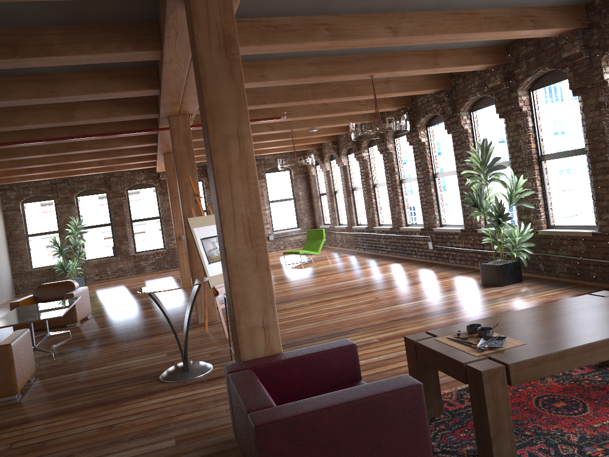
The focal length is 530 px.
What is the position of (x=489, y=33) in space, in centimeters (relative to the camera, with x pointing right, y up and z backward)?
(205, 189, -582)

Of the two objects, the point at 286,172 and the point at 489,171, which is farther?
the point at 286,172

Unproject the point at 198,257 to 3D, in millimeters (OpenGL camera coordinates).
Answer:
(-1560, -781, -7740)

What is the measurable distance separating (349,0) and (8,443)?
189 inches

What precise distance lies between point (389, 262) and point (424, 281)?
2735 mm

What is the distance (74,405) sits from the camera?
487cm

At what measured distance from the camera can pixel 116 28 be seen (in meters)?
4.73

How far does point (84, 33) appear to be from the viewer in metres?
4.66

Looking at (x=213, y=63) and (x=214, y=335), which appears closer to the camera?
(x=213, y=63)

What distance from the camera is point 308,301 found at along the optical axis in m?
8.30

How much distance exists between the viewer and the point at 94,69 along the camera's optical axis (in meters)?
5.99

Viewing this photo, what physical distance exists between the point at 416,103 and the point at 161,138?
4908 millimetres

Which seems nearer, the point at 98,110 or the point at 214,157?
the point at 214,157

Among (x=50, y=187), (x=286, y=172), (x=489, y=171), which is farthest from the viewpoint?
(x=286, y=172)

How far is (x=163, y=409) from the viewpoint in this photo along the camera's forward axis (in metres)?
4.43

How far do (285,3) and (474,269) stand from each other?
5983 millimetres

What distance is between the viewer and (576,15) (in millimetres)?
6146

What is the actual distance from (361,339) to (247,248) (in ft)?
8.80

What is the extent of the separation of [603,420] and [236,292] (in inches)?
93.3

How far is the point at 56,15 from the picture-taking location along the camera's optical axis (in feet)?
14.4

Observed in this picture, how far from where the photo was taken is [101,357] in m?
6.56

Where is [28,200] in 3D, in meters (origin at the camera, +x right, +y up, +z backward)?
(-8.20, 0.10, -15.64)

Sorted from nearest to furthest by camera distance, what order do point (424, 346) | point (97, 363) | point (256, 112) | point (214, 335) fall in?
point (424, 346) → point (97, 363) → point (214, 335) → point (256, 112)
